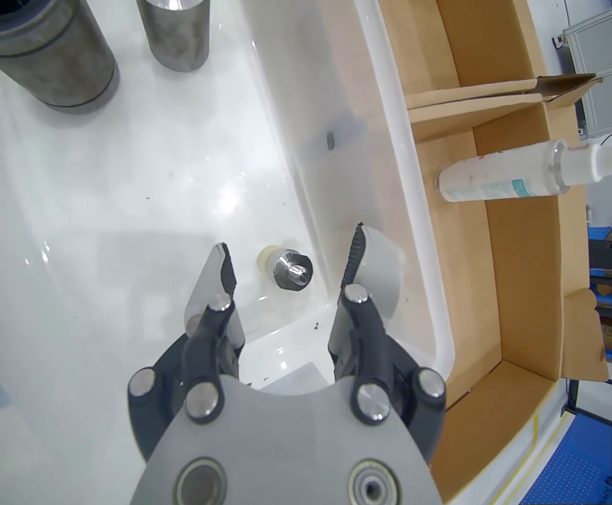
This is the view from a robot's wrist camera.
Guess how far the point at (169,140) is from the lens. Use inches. 6 in
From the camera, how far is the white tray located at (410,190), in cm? 10 cm
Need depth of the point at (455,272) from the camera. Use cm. 25 cm
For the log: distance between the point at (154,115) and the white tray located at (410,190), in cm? 16 cm
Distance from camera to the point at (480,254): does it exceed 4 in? Yes
